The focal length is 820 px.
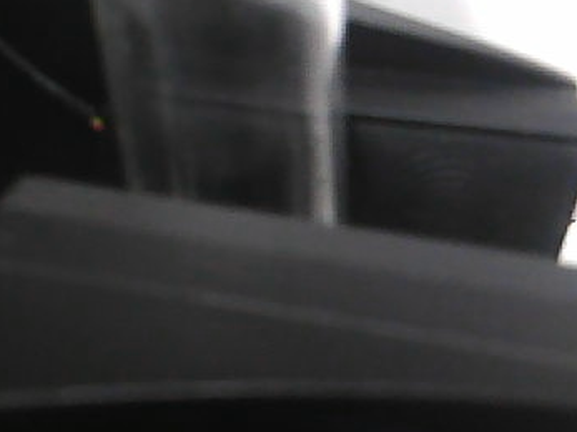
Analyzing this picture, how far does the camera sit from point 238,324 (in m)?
0.062

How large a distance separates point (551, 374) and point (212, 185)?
0.053 meters

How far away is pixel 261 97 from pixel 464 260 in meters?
0.036

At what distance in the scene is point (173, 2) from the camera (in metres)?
0.093

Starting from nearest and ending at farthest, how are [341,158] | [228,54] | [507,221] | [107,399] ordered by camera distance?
[107,399] → [228,54] → [341,158] → [507,221]

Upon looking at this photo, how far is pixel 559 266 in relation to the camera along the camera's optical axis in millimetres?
74

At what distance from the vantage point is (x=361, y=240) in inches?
2.92

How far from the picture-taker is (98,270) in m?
0.066

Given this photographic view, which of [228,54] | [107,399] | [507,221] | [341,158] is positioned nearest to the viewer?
[107,399]

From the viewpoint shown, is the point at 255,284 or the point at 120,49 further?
the point at 120,49

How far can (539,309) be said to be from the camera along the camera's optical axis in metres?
0.068

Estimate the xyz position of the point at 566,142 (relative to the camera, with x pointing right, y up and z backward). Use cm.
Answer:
(4.5, 1.2, -13.4)

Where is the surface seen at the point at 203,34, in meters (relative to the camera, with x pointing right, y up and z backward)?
(-0.010, 0.021, -0.094)

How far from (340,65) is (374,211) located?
27 mm

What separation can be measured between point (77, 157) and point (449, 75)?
0.248ft

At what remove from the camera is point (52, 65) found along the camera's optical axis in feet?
0.496

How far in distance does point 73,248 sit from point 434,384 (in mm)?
31

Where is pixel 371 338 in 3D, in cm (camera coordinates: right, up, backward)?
(0.6, -0.9, -6.3)

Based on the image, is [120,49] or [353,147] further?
[353,147]

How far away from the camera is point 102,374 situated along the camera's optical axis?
0.057 metres

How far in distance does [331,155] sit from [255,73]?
0.018m

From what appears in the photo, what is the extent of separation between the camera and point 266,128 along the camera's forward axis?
0.327 feet

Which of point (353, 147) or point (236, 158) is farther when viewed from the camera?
point (353, 147)
